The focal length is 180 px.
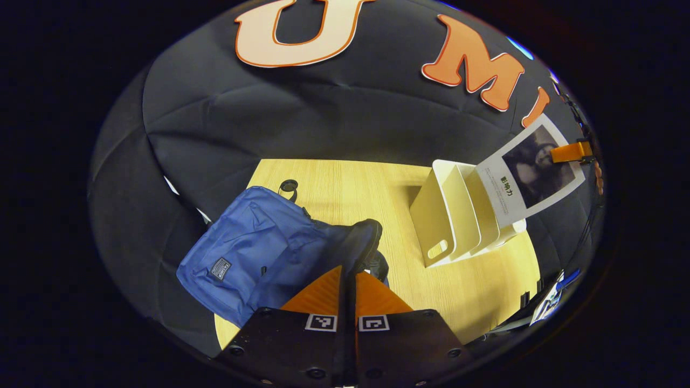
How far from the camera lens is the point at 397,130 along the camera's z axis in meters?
0.472

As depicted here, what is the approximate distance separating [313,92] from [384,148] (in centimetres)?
31.6

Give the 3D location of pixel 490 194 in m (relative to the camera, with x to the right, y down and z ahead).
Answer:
(0.364, -0.013, 0.312)

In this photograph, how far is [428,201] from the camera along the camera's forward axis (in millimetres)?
401

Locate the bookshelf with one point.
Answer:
[453,221]

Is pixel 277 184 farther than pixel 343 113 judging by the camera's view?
Yes

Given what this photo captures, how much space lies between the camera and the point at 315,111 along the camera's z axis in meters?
0.406

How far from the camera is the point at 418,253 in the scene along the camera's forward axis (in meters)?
0.406

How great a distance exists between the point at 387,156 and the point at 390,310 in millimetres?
591

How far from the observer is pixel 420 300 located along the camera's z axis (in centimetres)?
31.3

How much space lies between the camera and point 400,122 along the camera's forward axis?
1.443 ft

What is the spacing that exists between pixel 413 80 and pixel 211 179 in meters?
0.760

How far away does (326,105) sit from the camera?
39.1 centimetres

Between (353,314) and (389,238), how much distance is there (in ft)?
1.257

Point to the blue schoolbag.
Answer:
(254, 254)

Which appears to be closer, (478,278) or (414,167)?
(478,278)

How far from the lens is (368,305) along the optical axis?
0.081m

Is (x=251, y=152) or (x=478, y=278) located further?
(x=251, y=152)

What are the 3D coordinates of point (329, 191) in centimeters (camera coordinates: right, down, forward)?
(-4.6, -2.6, 53.3)

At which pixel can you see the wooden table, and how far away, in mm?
(350, 187), 552 mm
